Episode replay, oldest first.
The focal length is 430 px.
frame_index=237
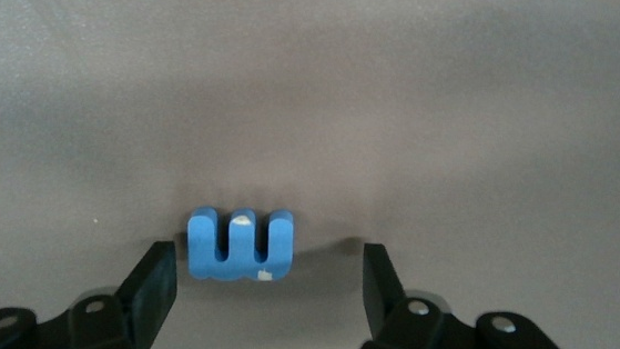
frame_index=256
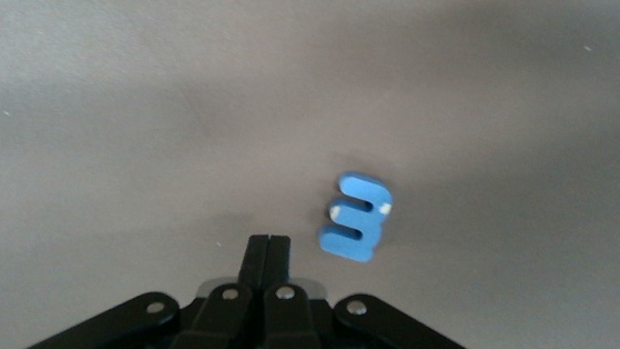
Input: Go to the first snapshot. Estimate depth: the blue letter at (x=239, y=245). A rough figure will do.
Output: Estimated at 15 cm.
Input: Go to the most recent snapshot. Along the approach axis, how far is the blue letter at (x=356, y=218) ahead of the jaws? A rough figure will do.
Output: Around 2 cm forward.
